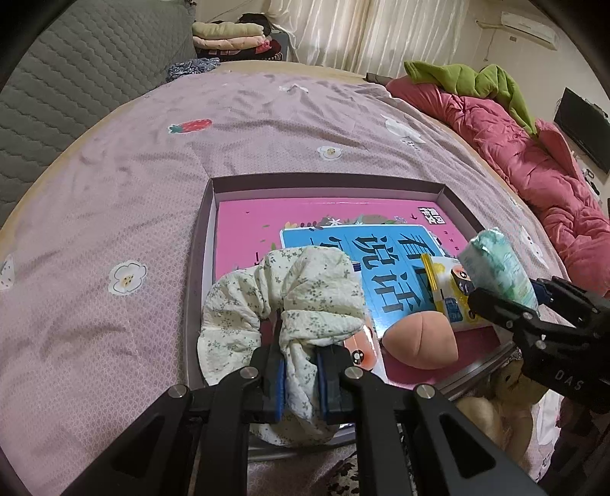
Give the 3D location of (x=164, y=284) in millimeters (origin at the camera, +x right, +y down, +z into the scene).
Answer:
(-109, 14, 161)

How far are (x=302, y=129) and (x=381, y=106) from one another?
391mm

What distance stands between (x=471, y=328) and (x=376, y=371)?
0.345ft

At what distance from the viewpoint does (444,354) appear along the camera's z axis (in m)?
0.119

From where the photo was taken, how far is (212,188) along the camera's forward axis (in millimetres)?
208

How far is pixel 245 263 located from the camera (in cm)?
18.3

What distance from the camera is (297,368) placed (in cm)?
8.4

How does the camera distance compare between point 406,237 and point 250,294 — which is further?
point 406,237

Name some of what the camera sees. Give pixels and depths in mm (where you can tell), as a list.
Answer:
- plush bear [503,397]
- blue book [385,263]: 201 mm
- shallow purple box [327,179]: 240 mm
- yellow packet [453,293]: 170 mm
- peach-coloured soft ball [419,345]: 123 mm
- floral cloth scrunchie [297,293]: 104 mm

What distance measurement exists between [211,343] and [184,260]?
0.094 meters

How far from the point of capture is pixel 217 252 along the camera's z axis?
18.6cm

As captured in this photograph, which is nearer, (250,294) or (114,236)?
(250,294)

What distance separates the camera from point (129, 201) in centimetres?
20.1

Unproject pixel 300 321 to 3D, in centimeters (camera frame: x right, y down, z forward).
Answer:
(-0.1, 2.3, 9.4)

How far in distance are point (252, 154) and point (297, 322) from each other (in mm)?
264

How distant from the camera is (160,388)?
0.117 meters

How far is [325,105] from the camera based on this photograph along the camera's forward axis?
43.6cm

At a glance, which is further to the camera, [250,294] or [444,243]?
[444,243]
